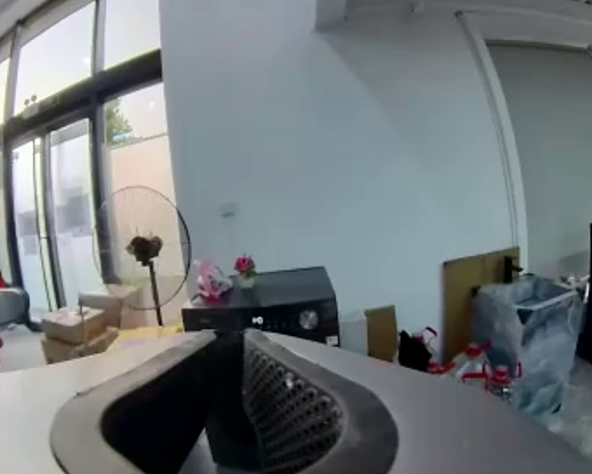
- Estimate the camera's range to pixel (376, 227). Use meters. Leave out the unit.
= 1.72
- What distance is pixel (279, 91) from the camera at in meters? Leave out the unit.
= 1.61
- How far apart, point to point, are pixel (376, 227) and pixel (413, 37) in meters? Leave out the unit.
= 1.38
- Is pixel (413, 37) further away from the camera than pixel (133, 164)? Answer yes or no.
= No
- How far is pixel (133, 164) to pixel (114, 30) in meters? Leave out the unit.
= 1.57
